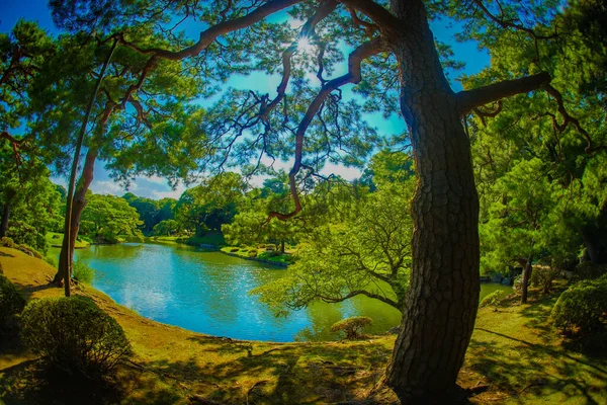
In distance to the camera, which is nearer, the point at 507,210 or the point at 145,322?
the point at 145,322

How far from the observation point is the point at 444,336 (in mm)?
2516

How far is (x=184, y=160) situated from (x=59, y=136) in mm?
2085

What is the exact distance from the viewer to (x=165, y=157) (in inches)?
219

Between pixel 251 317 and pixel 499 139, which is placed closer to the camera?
pixel 499 139

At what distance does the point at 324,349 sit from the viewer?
473cm

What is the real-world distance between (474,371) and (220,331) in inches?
375

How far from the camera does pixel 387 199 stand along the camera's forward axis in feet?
30.7

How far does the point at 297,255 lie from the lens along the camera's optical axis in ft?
33.3

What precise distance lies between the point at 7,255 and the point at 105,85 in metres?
6.30

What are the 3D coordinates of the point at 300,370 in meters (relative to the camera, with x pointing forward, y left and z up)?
(3.75, 0.03, -1.80)

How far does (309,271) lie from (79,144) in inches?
280

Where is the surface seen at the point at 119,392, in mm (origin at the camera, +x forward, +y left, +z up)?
(2836, 1495, -1544)

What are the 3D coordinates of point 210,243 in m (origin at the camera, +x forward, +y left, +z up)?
(42.16, 11.20, -4.96)

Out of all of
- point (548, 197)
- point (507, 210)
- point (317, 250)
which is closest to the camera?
point (548, 197)

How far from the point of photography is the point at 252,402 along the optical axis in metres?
2.95

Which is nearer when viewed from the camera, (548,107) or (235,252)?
(548,107)

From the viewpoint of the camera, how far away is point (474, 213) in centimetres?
260

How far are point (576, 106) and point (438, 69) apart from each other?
8.46ft

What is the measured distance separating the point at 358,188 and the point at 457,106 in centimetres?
396

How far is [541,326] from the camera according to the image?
16.8ft

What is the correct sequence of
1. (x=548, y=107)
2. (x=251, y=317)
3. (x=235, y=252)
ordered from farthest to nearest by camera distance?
1. (x=235, y=252)
2. (x=251, y=317)
3. (x=548, y=107)

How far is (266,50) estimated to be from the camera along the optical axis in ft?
19.4
